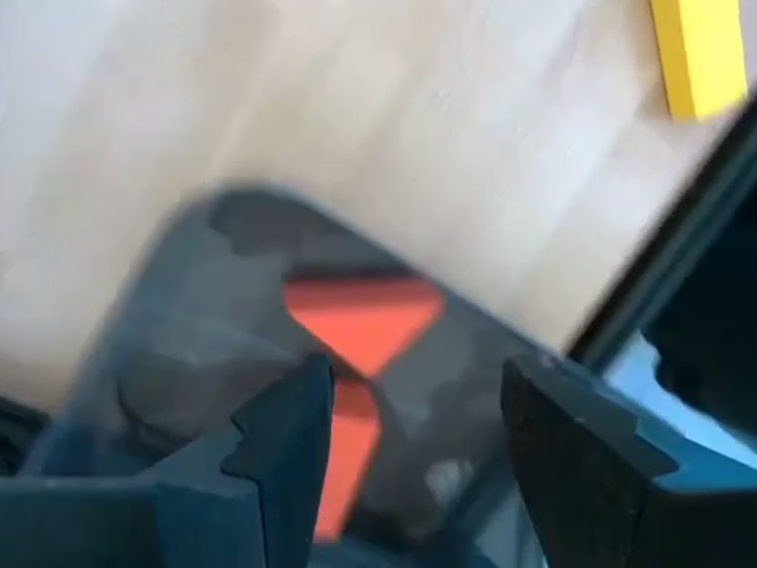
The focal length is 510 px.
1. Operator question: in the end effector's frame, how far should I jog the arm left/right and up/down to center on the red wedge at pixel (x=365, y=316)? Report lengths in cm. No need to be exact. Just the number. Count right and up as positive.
(-1, -2)
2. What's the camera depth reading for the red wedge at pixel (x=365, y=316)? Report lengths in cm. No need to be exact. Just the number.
19
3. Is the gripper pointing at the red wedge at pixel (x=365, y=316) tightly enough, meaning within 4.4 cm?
Yes
